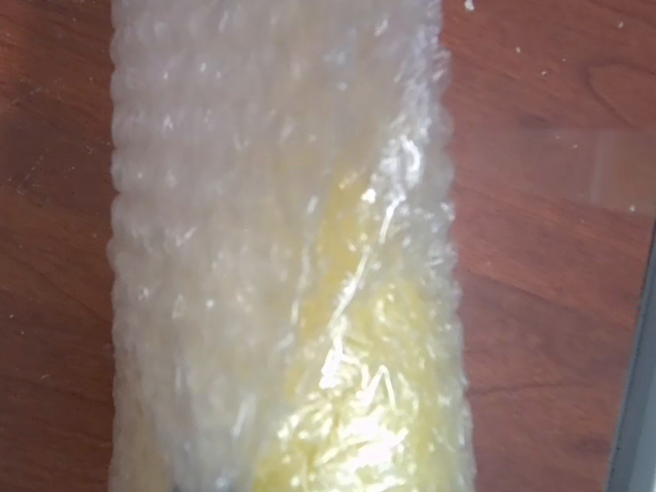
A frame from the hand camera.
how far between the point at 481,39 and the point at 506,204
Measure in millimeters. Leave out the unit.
63
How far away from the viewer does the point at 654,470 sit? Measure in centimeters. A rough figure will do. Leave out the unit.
24
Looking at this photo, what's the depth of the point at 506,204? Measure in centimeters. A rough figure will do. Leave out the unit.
22
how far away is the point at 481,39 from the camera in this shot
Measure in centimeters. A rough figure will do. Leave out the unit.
22
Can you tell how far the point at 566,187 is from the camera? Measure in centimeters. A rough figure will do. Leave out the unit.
23
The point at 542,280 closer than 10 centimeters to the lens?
No
